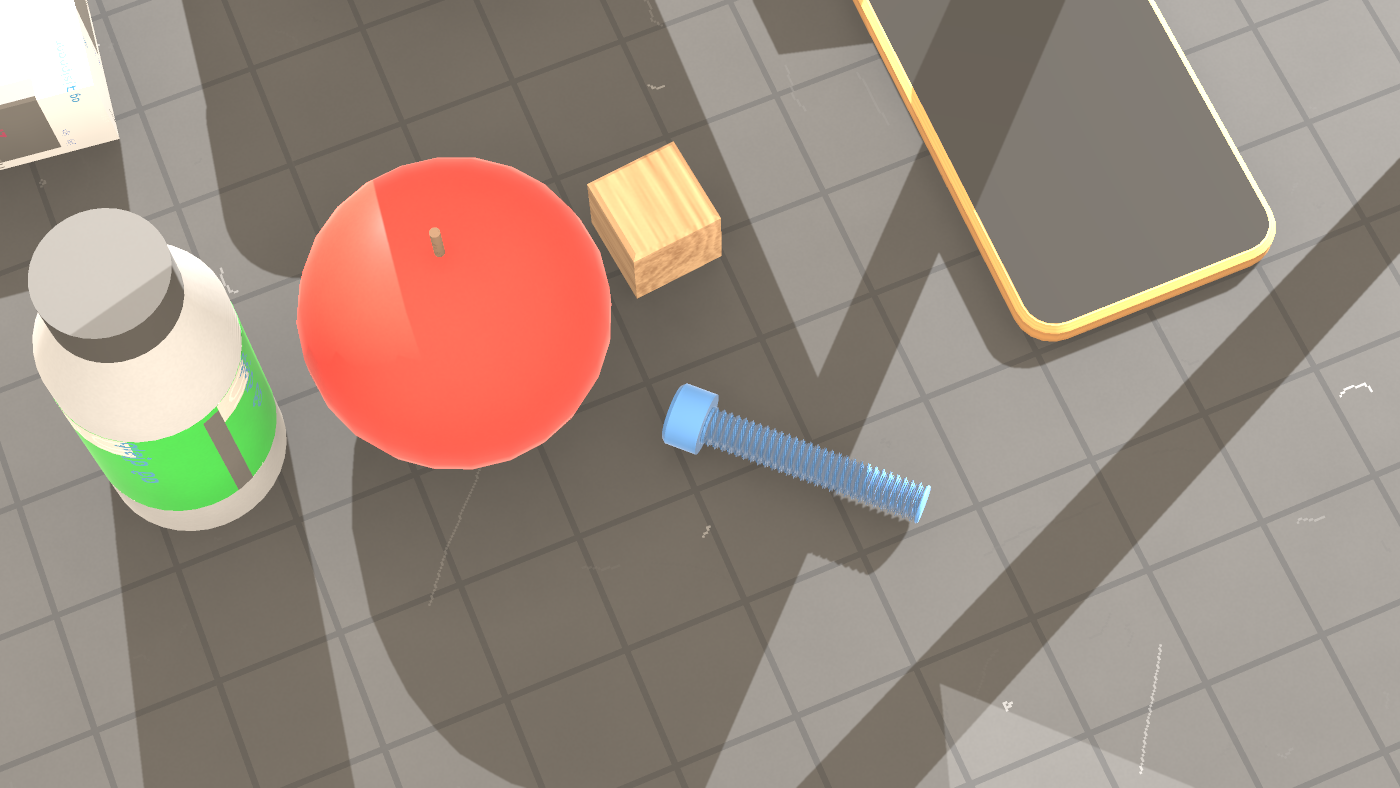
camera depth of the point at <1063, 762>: 59.0 cm.
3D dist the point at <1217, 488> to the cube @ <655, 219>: 15.1 cm.
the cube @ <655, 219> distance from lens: 61.7 cm.
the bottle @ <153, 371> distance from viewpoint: 54.0 cm.
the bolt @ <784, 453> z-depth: 60.7 cm.
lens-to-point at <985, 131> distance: 64.2 cm.
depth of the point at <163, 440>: 55.9 cm.
